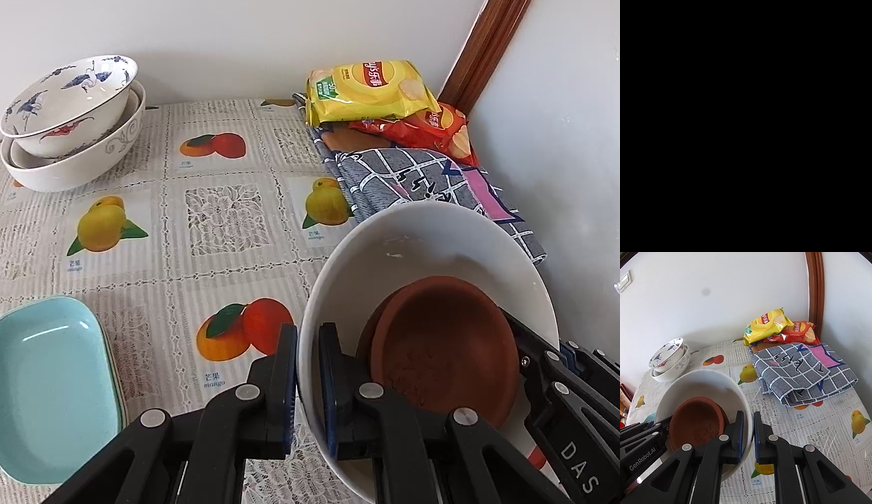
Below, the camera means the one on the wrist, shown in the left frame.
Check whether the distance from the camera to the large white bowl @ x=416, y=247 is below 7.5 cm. No
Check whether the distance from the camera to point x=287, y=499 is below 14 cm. No
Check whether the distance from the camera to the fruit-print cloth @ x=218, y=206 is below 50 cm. Yes
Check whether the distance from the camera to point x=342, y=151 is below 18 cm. No
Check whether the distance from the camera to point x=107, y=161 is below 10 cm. No
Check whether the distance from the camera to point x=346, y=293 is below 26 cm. Yes
